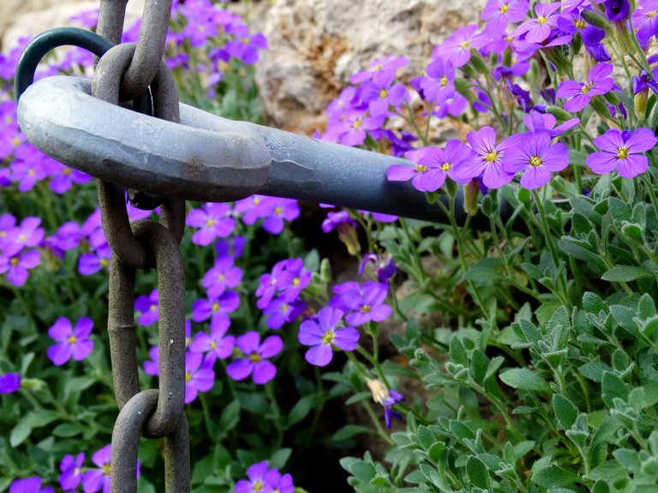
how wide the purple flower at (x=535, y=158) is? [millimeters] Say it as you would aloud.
Nineteen millimetres.
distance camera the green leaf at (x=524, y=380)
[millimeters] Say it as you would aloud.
Three hundred thirty-seven millimetres.
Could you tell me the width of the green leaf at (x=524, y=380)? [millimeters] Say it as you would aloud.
Six millimetres.
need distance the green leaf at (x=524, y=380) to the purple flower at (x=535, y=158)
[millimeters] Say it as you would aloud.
Sixty-six millimetres.
